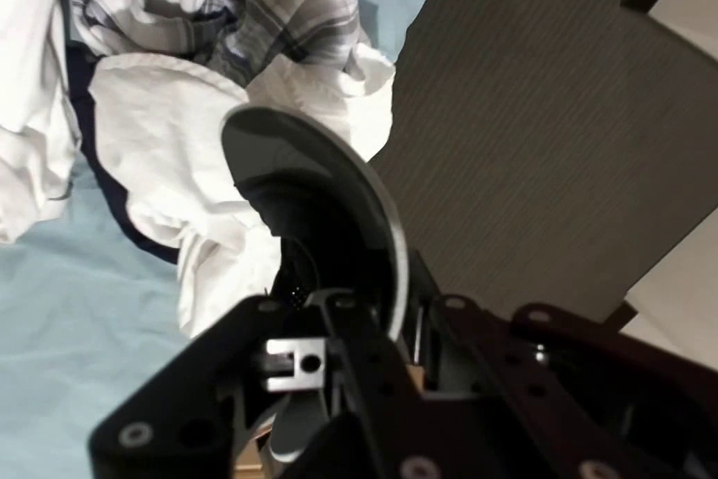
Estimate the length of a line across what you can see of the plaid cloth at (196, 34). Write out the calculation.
Physical span: about 23.4 cm
Opposite edges: (81, 34), (362, 34)
Span in the image = 362 - 81 = 281 px
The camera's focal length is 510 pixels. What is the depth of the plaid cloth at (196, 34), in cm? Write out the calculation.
Depth = focal length * physical span / span in the image = 510 * 23.4 / 281 = 42.5 cm
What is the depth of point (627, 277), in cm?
237.1
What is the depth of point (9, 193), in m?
0.41
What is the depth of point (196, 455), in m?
0.09
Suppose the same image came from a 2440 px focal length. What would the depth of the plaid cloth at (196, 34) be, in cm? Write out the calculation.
Depth = focal length * physical span / span in the image = 2440 * 23.4 / 281 = 203.2 cm
